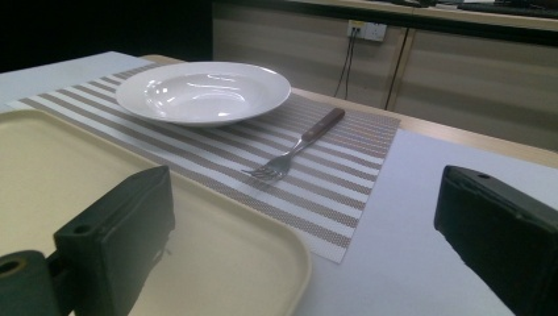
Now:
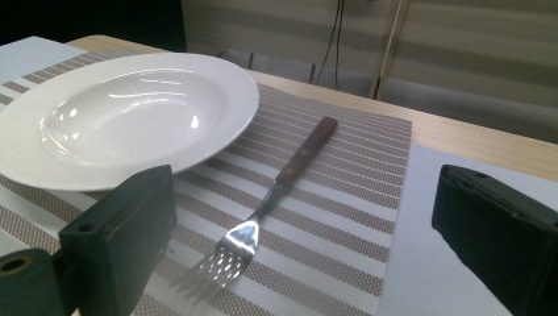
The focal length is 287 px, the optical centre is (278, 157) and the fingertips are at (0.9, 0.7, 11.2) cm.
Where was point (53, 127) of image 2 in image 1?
[152, 96]
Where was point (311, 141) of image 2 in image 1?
[326, 119]
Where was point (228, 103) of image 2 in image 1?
[268, 92]
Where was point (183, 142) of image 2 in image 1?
[236, 114]
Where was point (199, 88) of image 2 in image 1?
[247, 85]
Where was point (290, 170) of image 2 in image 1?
[312, 132]
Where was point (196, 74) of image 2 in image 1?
[246, 75]
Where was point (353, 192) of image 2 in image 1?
[354, 149]
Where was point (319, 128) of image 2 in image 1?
[332, 113]
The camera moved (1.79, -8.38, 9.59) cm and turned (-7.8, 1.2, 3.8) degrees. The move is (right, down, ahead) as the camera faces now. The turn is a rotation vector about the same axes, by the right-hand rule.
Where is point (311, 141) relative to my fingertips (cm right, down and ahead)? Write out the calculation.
Match in image 1: (326, 119)
Lens distortion: small
With the camera's turn undone = (326, 119) rotated by (7.8, -1.2, -3.8) degrees = (317, 75)
Disparity in y = 75 - 141 = -66 px
Pixels from centre = 75 - 157 = -82 px
Depth = (focal length * move down - pixels from centre * move ahead) / disparity = (287 * (-8.38) - (-82) * 9.59) / (-66) = (-2405.06 - (-786.38)) / (-66) = -1618.68 / (-66) = 24.5 cm
Right of the camera = (x - centre x) * depth / focal length = (311 - 278) * 24.5 / 287 = 2.8 cm
Down from the camera = (y - centre y) * depth / focal length = (141 - 157) * 24.5 / 287 = -1.4 cm
From the fingertips = (right, down, depth) - fingertips = (2.8, -1.4, 24.5) - (0.9, 0.7, 11.2) = (1.9, -2.1, 13.3) cm
If I closed now, would that point be between the fingertips? no
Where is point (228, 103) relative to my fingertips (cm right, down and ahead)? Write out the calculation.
Match in image 1: (268, 92)
Lens distortion: small
With the camera's turn undone = (268, 92) rotated by (7.8, -1.2, -3.8) degrees = (256, 50)
Disparity in y = 50 - 103 = -53 px
Pixels from centre = 50 - 157 = -107 px
Depth = (focal length * move down - pixels from centre * move ahead) / disparity = (287 * (-8.38) - (-107) * 9.59) / (-53) = (-2405.06 - (-1026.13)) / (-53) = -1378.93 / (-53) = 26.0 cm
Right of the camera = (x - centre x) * depth / focal length = (228 - 278) * 26.0 / 287 = -4.5 cm
Down from the camera = (y - centre y) * depth / focal length = (103 - 157) * 26.0 / 287 = -4.9 cm
From the fingertips = (right, down, depth) - fingertips = (-4.5, -4.9, 26.0) - (0.9, 0.7, 11.2) = (-5.4, -5.6, 14.8) cm
If I closed now, would that point be between the fingertips? no
